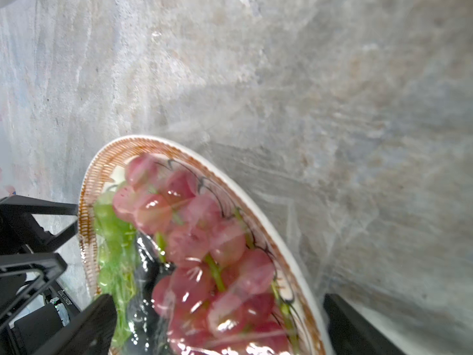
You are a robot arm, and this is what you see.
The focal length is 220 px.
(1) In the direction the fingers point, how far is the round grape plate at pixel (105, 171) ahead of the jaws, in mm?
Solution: 78 mm.
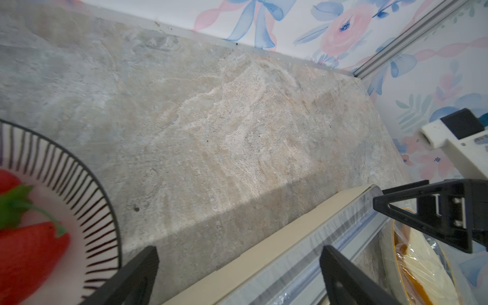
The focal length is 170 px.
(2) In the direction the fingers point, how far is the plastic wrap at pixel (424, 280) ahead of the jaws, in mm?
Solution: 94 mm.
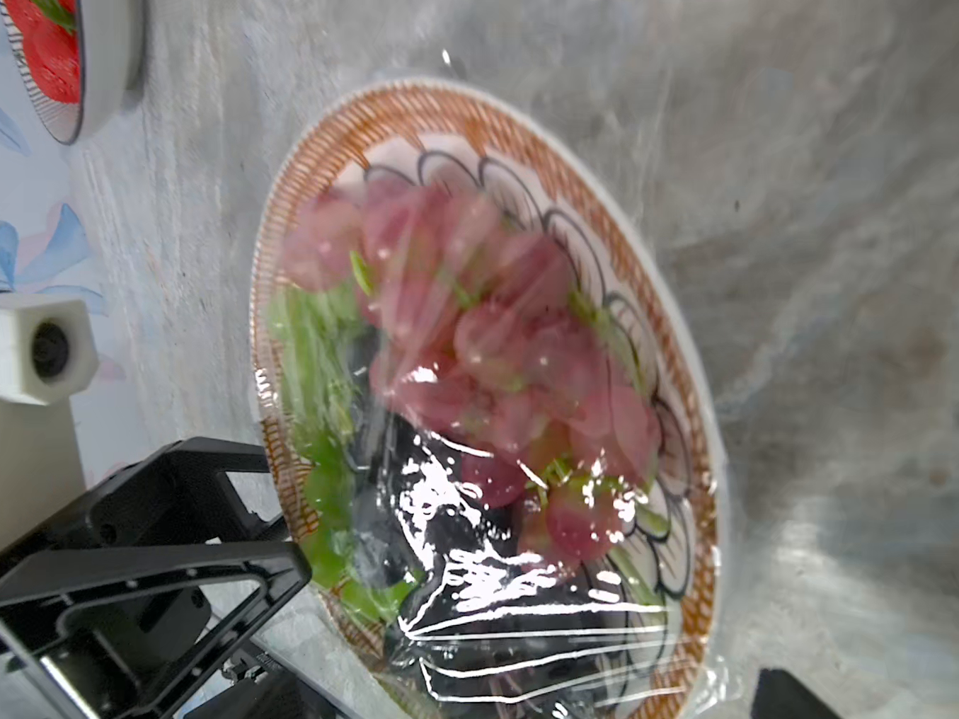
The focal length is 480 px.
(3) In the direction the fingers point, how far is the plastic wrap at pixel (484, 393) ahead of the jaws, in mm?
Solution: 42 mm.
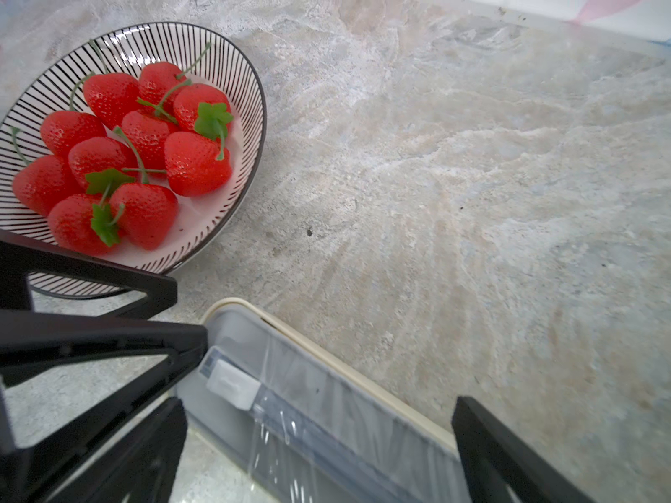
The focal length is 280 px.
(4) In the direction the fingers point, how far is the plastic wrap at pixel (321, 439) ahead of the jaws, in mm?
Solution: 6 mm.
